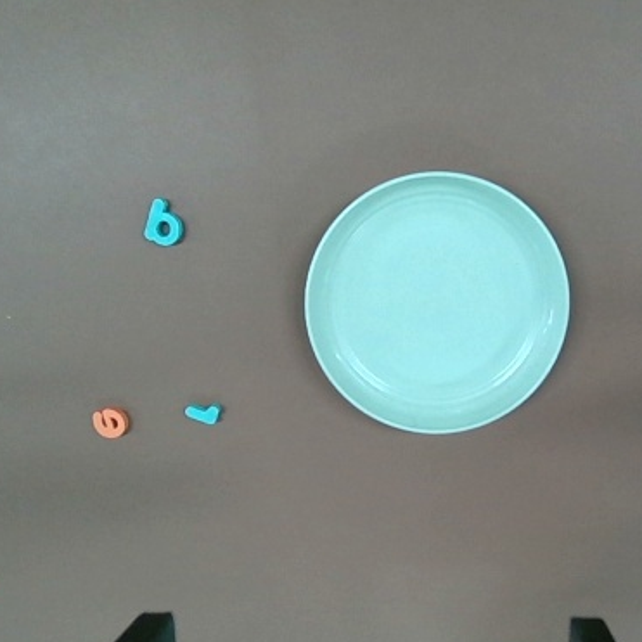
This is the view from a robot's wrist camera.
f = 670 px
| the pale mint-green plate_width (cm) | 19.8 |
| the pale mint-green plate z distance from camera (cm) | 52.4 |
